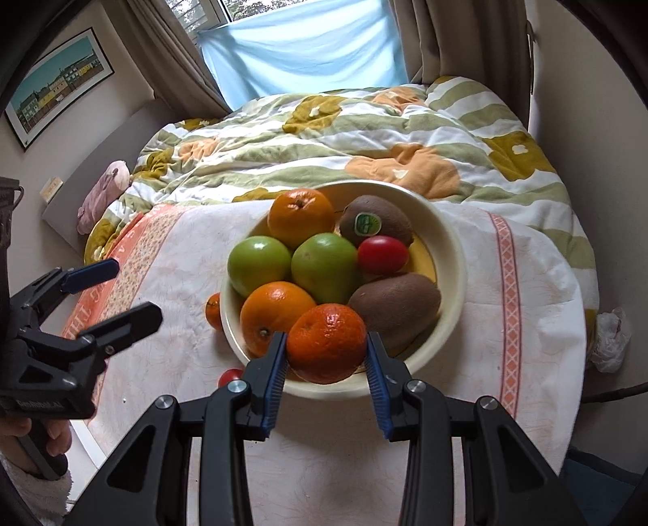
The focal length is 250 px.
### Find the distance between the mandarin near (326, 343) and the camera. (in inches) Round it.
4 inches or so.

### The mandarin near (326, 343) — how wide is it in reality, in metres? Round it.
I'd say 0.03 metres.

